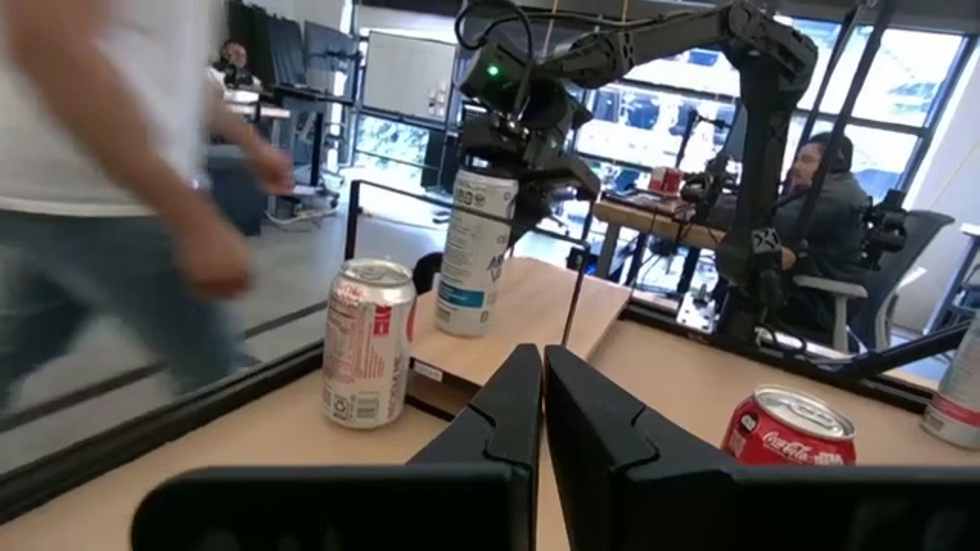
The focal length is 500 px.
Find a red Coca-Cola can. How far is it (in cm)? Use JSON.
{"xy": [787, 429], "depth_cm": 27.7}
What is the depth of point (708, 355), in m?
0.712
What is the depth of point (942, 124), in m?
3.572
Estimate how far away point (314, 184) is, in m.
4.407
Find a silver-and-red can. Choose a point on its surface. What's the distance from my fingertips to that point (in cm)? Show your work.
Where the fingertips would meet: at (540, 368), depth ≈ 11.0 cm
Silver-and-red can: at (372, 290), depth ≈ 36.3 cm
Forward = object depth - fingertip depth = 36.3 - 11.0 = 25.3 cm
Right of the fingertips ≈ -9.9 cm
Down from the fingertips ≈ -1.3 cm
Distance = √(forward² + right² + down²) = √(25.3² + (-9.9)² + (-1.3)²) = 27.2 cm
